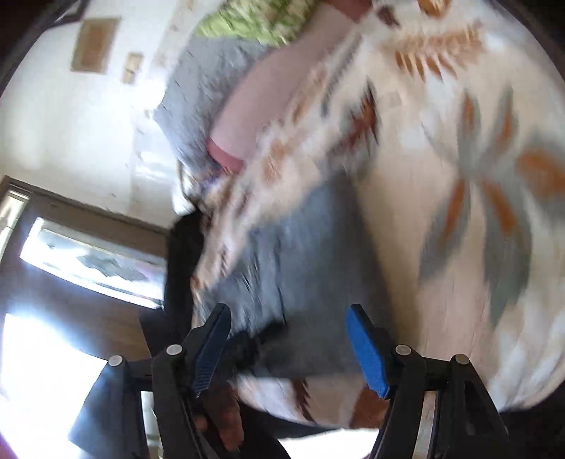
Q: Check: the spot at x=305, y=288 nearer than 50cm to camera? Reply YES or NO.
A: YES
